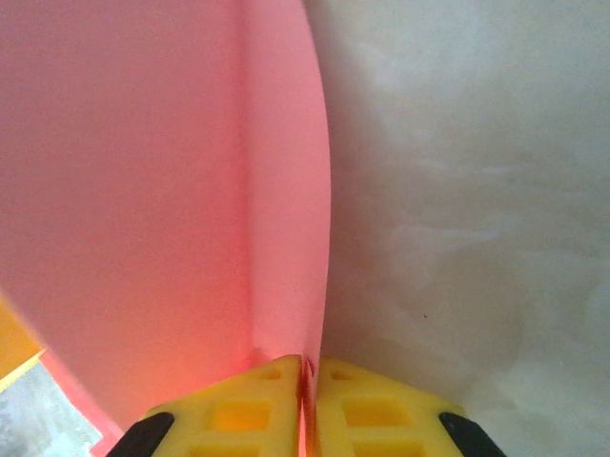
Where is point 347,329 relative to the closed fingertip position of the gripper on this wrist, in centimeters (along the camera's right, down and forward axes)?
(1.0, -1.1, 0.2)

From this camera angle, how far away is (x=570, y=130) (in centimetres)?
6.2

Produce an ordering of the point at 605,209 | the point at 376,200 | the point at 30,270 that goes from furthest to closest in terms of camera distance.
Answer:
1. the point at 30,270
2. the point at 376,200
3. the point at 605,209

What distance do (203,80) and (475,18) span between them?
6.7cm

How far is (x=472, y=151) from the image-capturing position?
0.235ft

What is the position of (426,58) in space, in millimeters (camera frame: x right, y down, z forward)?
(24, -34, 73)

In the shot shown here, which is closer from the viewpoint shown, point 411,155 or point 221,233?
point 411,155

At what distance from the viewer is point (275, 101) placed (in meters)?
0.094

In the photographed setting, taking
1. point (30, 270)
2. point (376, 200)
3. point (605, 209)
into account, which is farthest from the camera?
point (30, 270)

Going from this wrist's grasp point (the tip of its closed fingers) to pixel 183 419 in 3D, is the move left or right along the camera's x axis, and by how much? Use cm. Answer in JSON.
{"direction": "left", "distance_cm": 2.1}

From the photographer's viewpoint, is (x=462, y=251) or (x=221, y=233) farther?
(x=221, y=233)

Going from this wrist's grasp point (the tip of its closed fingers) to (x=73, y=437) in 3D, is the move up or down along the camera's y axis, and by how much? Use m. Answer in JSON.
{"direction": "down", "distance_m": 0.084}

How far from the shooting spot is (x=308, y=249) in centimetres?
9.8

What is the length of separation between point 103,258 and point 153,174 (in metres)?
0.030

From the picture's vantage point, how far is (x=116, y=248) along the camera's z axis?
0.112 m

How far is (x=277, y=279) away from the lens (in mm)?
106

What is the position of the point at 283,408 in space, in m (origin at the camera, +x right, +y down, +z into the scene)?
(-0.004, 0.031, 0.065)

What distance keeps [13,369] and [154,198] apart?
0.174 feet

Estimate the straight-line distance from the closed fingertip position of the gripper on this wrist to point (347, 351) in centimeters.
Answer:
1.2

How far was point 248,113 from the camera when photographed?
100 millimetres

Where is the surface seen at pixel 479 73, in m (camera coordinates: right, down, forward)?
(0.032, -0.029, 0.068)

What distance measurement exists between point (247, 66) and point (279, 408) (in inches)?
3.18

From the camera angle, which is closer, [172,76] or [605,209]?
[605,209]

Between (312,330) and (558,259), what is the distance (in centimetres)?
5.9

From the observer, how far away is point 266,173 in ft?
0.330

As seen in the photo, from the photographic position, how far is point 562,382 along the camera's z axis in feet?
0.229
